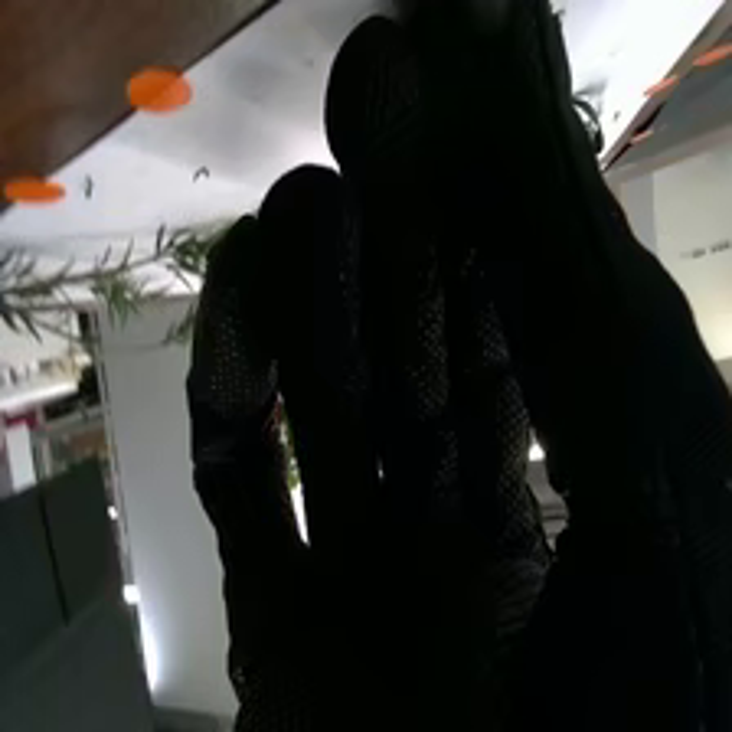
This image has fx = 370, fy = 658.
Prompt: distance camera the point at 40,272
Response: About 15 cm.

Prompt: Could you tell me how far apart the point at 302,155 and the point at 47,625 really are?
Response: About 72 cm.

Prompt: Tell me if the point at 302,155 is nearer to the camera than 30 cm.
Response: Yes.

